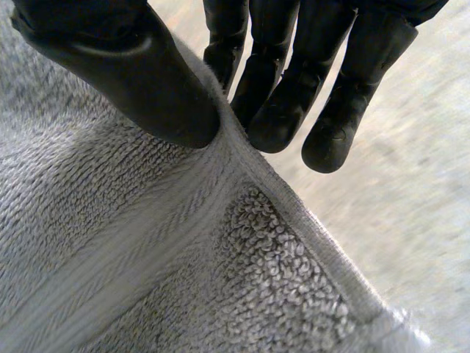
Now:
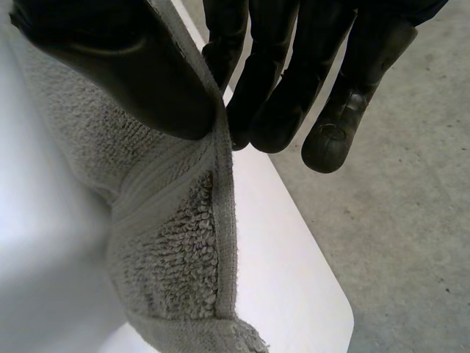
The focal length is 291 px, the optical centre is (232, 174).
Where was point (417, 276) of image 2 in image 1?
out of view
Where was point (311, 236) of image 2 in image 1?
out of view
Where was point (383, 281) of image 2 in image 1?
out of view
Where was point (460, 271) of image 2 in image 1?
out of view
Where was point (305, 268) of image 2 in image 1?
out of view
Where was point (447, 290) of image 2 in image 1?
out of view
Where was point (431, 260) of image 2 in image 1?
out of view
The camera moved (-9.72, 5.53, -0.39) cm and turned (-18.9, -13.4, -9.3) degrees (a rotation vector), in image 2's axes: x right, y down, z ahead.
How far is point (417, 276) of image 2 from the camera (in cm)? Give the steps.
Same point in image 1: out of view, so can't triangulate
Depth ~ 62.9 cm
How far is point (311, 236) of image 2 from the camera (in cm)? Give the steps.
Same point in image 1: out of view, so can't triangulate
Depth ~ 73.2 cm
